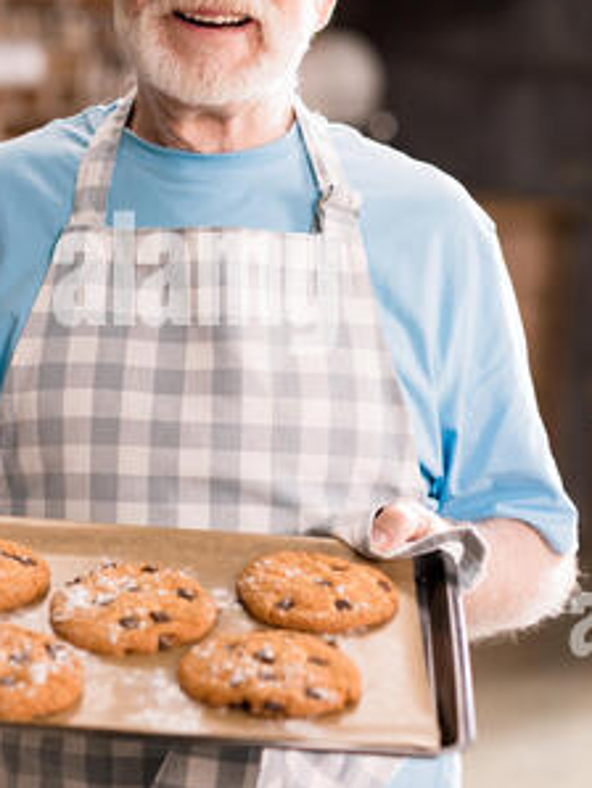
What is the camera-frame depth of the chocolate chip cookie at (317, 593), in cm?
155.3
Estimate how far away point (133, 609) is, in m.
1.562
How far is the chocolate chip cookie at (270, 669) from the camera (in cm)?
145.1
